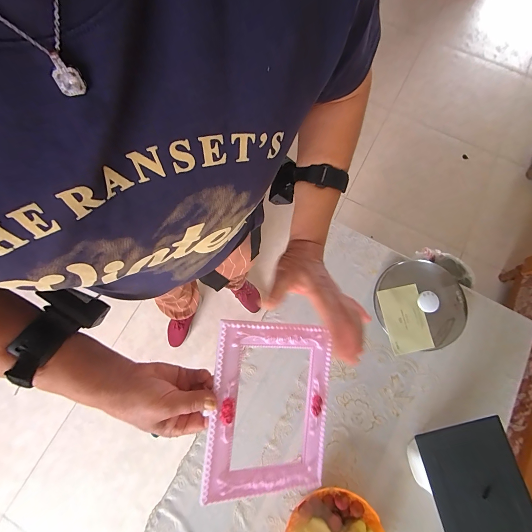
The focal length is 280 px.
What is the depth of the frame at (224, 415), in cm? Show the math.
Edges: (271, 322), (258, 495)
Actual size ≈ 21.8 cm
Size in the image = √((271 - 258)² + (495 - 322)²) = 173 px
Depth = focal length · actual size / size in the image = 280 · 21.8 / 173 = 35.3 cm
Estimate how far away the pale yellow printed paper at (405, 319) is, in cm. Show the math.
Edges: (394, 287), (414, 352)
Actual size ≈ 15.9 cm
Size in the image = √((414 - 394)² + (352 - 287)²) = 68 px
Depth = focal length · actual size / size in the image = 280 · 15.9 / 68 = 65.5 cm
